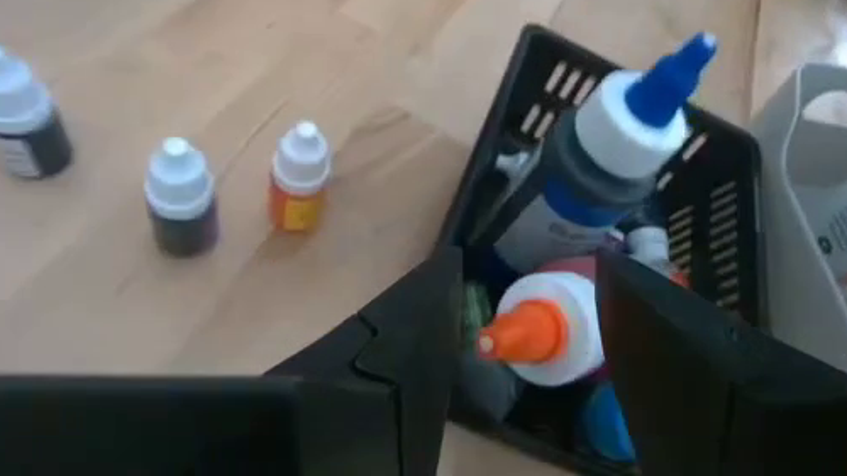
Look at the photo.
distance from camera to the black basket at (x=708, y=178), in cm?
Approximately 23.8 centimetres.
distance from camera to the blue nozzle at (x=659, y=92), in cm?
Approximately 13.6 centimetres.
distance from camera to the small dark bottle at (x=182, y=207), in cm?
Approximately 15.6 centimetres.
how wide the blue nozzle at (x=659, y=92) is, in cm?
Approximately 1.1 centimetres.
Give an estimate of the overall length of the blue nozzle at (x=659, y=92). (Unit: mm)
Approximately 26 millimetres.
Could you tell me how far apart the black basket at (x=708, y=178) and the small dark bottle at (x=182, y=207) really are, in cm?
Approximately 20.1 centimetres.
